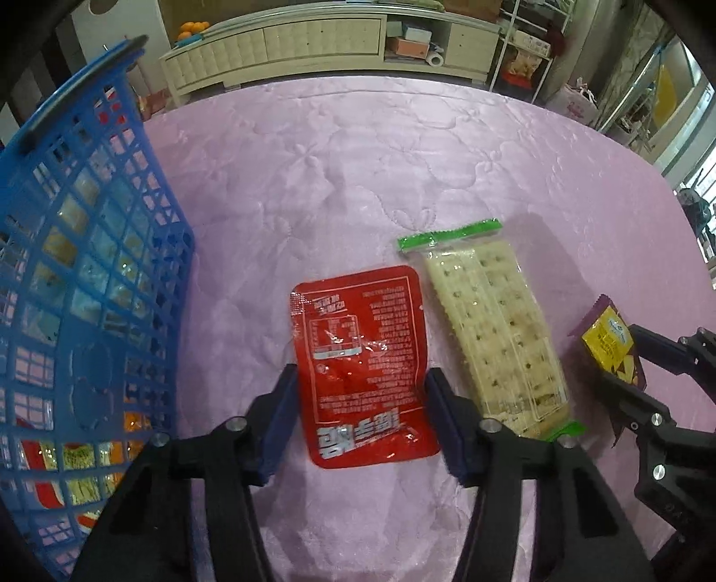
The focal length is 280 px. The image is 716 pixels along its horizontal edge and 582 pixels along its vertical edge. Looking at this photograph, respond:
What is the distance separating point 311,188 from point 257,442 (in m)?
0.143

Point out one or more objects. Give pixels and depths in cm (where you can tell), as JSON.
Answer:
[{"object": "blue basket", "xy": [85, 287]}, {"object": "red snack pouch", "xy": [363, 358], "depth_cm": 11.6}, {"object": "long cracker pack", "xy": [492, 331], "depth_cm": 11.5}]

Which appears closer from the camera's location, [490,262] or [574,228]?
[490,262]

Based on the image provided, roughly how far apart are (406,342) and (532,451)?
70 millimetres

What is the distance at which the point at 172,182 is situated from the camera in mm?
164

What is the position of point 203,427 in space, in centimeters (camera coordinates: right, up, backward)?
(-7.6, -6.1, -10.5)

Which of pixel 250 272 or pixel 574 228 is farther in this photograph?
pixel 574 228

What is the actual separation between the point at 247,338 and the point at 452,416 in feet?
0.316

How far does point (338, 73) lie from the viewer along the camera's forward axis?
1010 millimetres

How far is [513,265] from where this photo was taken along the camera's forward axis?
130 millimetres

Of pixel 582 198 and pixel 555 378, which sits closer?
pixel 555 378

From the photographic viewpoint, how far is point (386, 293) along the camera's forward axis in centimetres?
12.6

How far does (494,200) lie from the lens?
162 millimetres

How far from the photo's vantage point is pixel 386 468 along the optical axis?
4.05 inches

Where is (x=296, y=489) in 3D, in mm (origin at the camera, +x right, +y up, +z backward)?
(-29, -83, -97)

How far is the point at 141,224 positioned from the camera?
3.26 inches

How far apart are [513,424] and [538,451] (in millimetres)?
42

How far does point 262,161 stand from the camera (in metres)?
0.169
